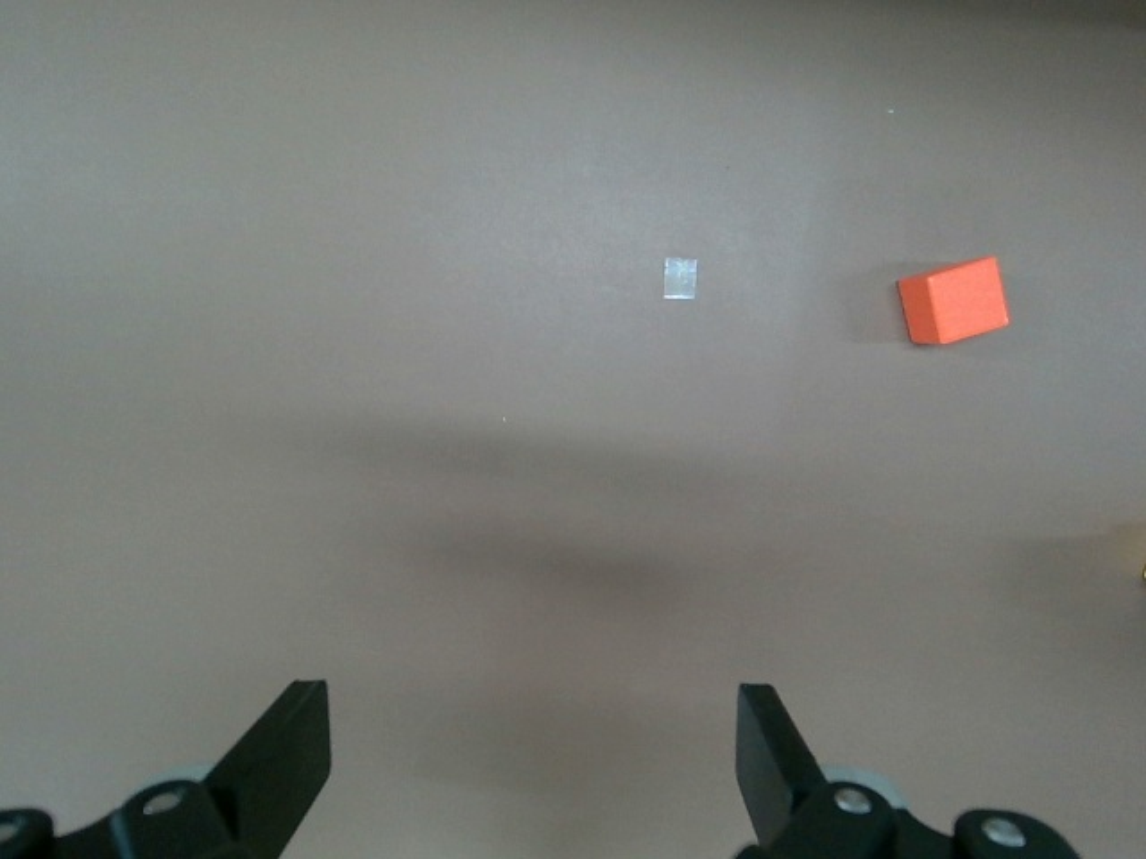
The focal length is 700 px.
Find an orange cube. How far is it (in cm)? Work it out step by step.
Position in the image: (953, 303)
Endpoints: (945, 267), (963, 336)
Size in the image = sqrt((963 - 945)^2 + (336 - 267)^2) = 71 px
Physical size ≈ 5.0 cm
Depth = focal length * physical size / size in the image = 700 * 5.0 / 71 = 49.3 cm
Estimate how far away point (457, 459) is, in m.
0.545
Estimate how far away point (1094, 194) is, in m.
0.501
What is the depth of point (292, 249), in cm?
51.9
